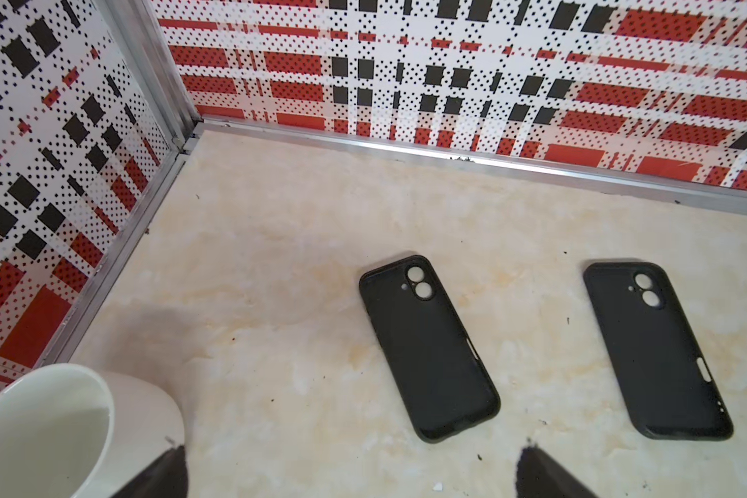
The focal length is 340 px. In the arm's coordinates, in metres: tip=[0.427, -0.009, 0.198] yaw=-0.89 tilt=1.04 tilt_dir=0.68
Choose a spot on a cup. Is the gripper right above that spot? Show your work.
Cup: pixel (32, 447)
Going straight down, the gripper lands at: (347, 497)
Error right in the image ≈ -0.200 m
Error up in the image ≈ 0.026 m
Image right, in the arm's axes = (cos(yaw), sin(yaw)) = (cos(-0.89), sin(-0.89)) = (0.629, -0.777)
Image up, in the arm's axes = (-sin(yaw), cos(yaw)) = (0.777, 0.629)
Move = error right × image right + error up × image up = -0.200 × (0.629, -0.777) + 0.026 × (0.777, 0.629) = (-0.106, 0.172) m
Target = tip + move = (0.427, -0.009) + (-0.106, 0.172) = (0.321, 0.163) m
Length of the move = √((-0.106)² + 0.172²) = 0.202 m
Lined up (within 0.02 m)? 0.202 ≥ 0.02, so no
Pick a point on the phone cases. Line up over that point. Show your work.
Phone cases: pixel (428, 352)
Going straight down, the gripper lands at: (347, 497)
Error right in the image ≈ 0.071 m
Error up in the image ≈ 0.102 m
Image right, in the arm's axes = (cos(yaw), sin(yaw)) = (cos(-0.89), sin(-0.89)) = (0.629, -0.777)
Image up, in the arm's axes = (-sin(yaw), cos(yaw)) = (0.777, 0.629)
Move = error right × image right + error up × image up = 0.071 × (0.629, -0.777) + 0.102 × (0.777, 0.629) = (0.124, 0.009) m
Target = tip + move = (0.427, -0.009) + (0.124, 0.009) = (0.551, 0.000) m
Length of the move = √(0.124² + 0.009²) = 0.124 m
Lined up before moving (within 0.02 m)? 0.124 ≥ 0.02, so no
